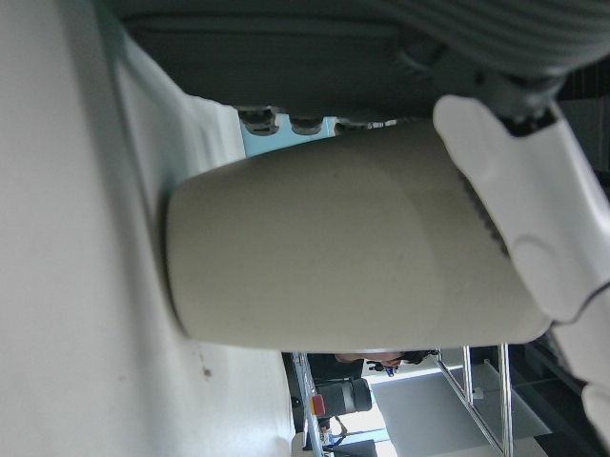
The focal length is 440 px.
**Question:** I need to know which is nearer the camera, the beige cup near <334, 238> or the surface at <475, 70>. Reply in plain English.
**Answer:** Of the beige cup near <334, 238> and the surface at <475, 70>, the one in front from the camera's view is the surface at <475, 70>.

**Question:** I need to know which is nearer the camera, the surface at <26, 356> or the surface at <363, 245>. Reply in plain English.
**Answer:** Of the surface at <26, 356> and the surface at <363, 245>, the one in front from the camera's view is the surface at <26, 356>.

**Question:** I need to know which is nearer the camera, the surface at <153, 198> or the surface at <470, 244>. Reply in plain English.
**Answer:** Of the surface at <153, 198> and the surface at <470, 244>, the one in front from the camera's view is the surface at <470, 244>.

**Question:** I'd like to know the distance between the surface at <153, 198> and the beige cup near <334, 238>. A rough figure will do. Reply in plain English.
**Answer:** The straight-line distance between the surface at <153, 198> and the beige cup near <334, 238> is 0.06 metres.

**Question:** So how far away from us is the surface at <152, 239> in this picture? A rough figure will do. Reply in plain English.
**Answer:** The camera is separated from the surface at <152, 239> by 0.12 metres.

**Question:** Give me the direct distance from the surface at <296, 339> to the surface at <152, 239>. A rough figure will do. Reply in plain English.
**Answer:** The surface at <296, 339> and the surface at <152, 239> sit about 0.05 metres from each other.

**Question:** Let me know the depth of the surface at <296, 339>. A rough figure will do. Reply in plain English.
**Answer:** The z-distance from the camera to the surface at <296, 339> is 0.12 metres.

**Question:** Not the pixel distance, the real one: how far is the surface at <475, 70> from the surface at <470, 244>? A rough figure will do. Reply in plain English.
**Answer:** The actual distance between the surface at <475, 70> and the surface at <470, 244> is close to 0.05 metres.

